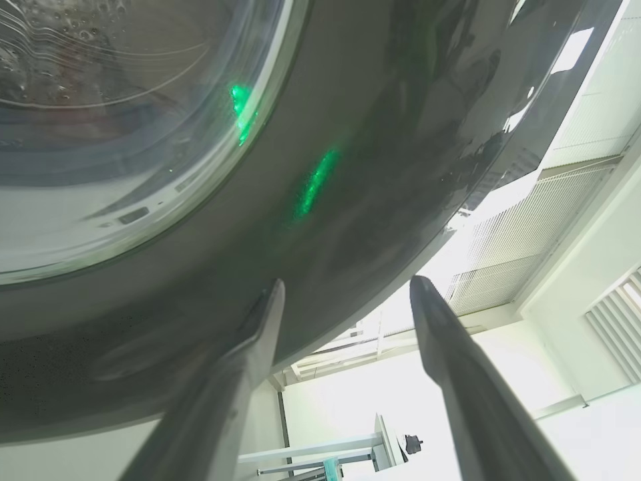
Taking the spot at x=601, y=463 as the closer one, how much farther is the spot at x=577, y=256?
About 0.85 m.
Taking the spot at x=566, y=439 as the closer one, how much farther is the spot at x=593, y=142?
About 0.32 m.
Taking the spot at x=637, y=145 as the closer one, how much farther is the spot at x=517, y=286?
About 0.74 m.
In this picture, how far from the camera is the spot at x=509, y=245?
About 1.81 m from the camera.
